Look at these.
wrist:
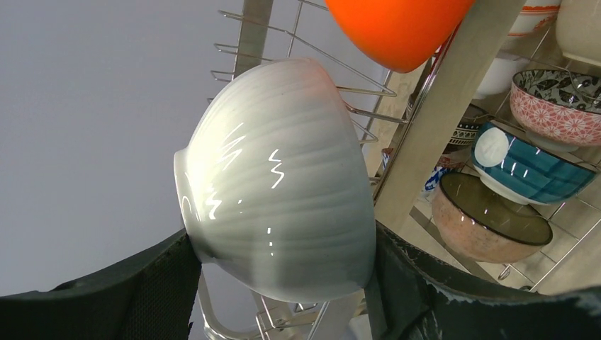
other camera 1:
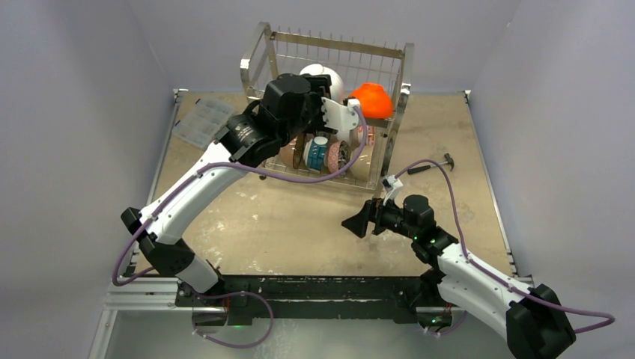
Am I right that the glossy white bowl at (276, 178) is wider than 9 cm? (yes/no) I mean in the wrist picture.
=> No.
